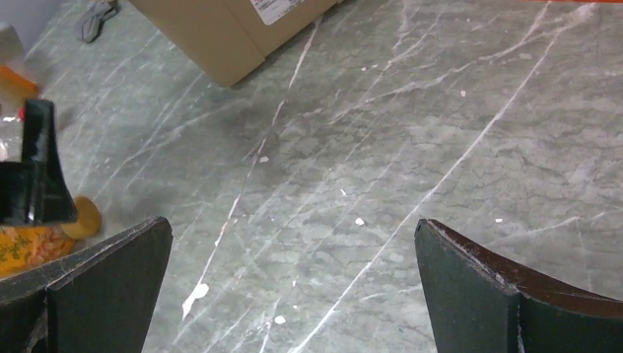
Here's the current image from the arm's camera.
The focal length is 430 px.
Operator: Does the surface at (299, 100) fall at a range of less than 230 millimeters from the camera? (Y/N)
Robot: N.
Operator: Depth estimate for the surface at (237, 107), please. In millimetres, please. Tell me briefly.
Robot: Roughly 431 millimeters from the viewpoint.
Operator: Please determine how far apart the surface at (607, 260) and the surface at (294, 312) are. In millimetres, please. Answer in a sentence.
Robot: The distance is about 207 millimeters.
